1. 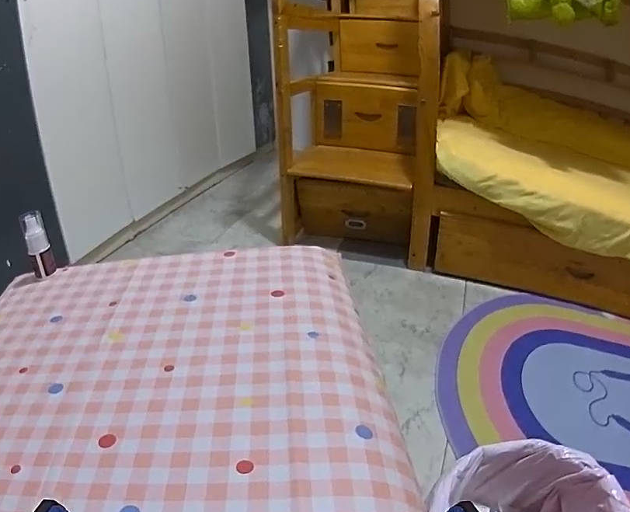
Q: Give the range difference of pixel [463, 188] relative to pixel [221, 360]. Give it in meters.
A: 0.95
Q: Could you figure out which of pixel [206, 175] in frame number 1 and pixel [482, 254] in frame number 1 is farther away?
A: pixel [206, 175] in frame number 1
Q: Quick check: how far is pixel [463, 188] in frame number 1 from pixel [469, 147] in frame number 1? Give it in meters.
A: 0.15
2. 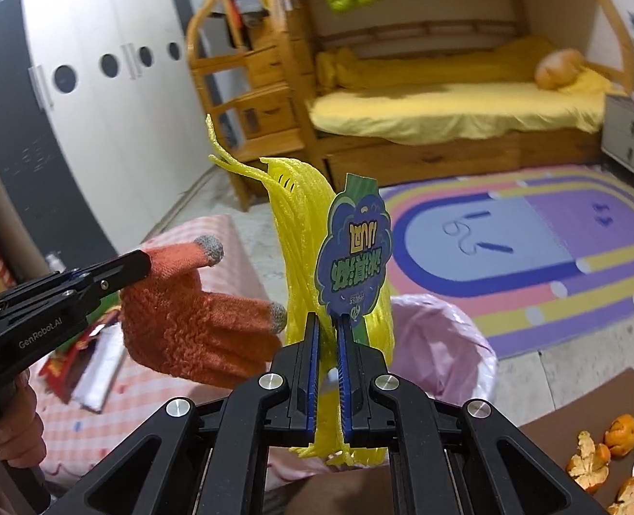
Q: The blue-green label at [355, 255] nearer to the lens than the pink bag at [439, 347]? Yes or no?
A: yes
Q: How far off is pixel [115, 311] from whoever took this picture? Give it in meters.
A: 0.34
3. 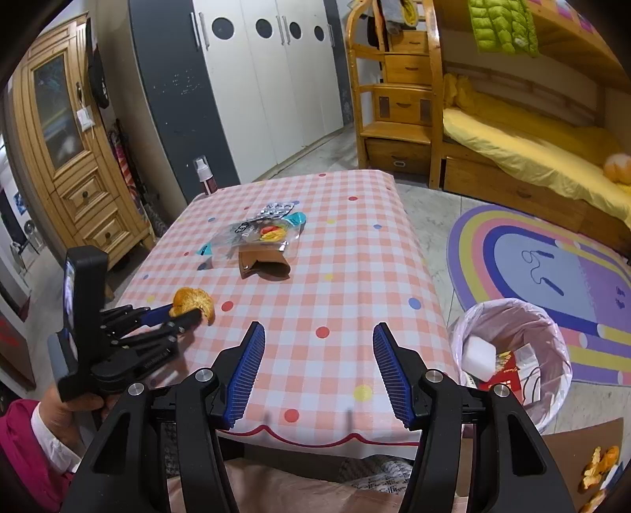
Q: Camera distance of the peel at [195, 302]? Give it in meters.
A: 0.24
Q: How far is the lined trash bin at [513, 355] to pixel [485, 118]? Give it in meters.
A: 1.76
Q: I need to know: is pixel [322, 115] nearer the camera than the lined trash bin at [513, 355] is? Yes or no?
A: no
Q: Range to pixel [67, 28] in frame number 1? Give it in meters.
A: 1.30
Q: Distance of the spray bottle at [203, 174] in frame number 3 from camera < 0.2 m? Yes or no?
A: no
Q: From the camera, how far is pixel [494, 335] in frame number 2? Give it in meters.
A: 0.63
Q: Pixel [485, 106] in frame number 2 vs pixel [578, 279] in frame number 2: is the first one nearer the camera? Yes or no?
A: no
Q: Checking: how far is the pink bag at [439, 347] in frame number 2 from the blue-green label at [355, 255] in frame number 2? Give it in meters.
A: 0.41
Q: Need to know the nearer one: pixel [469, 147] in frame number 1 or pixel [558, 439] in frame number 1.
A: pixel [558, 439] in frame number 1
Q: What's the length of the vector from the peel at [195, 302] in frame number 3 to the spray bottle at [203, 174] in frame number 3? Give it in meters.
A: 0.37
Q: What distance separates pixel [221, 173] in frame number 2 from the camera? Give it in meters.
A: 2.26
